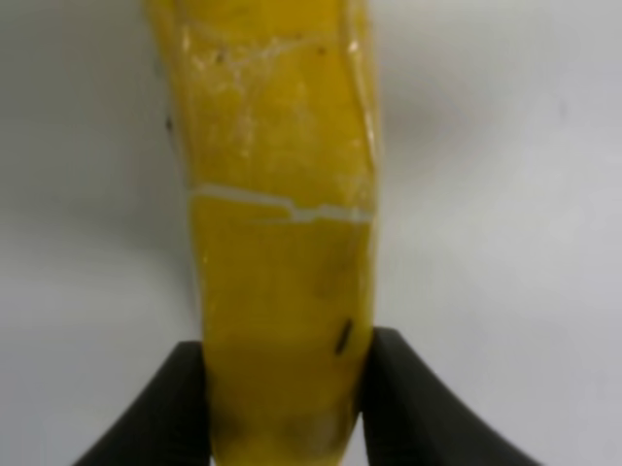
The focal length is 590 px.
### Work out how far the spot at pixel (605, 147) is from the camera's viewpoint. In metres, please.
0.144

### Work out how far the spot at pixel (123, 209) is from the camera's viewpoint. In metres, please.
0.153

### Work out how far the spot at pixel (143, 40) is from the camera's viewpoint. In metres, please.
0.135

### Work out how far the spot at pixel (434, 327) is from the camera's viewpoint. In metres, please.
0.167

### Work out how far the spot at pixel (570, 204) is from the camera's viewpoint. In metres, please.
0.151

